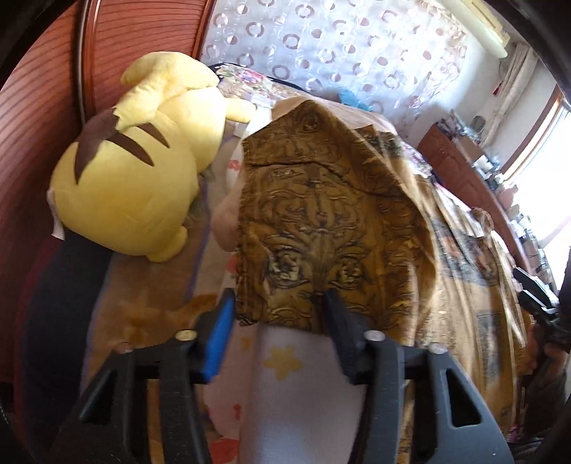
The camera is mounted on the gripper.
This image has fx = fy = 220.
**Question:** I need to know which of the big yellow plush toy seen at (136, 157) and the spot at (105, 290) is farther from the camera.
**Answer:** the spot at (105, 290)

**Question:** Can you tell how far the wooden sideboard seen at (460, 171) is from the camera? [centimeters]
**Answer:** 127.1 cm

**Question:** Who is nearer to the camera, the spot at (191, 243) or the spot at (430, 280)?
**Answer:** the spot at (430, 280)

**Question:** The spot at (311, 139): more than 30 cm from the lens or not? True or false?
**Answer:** false

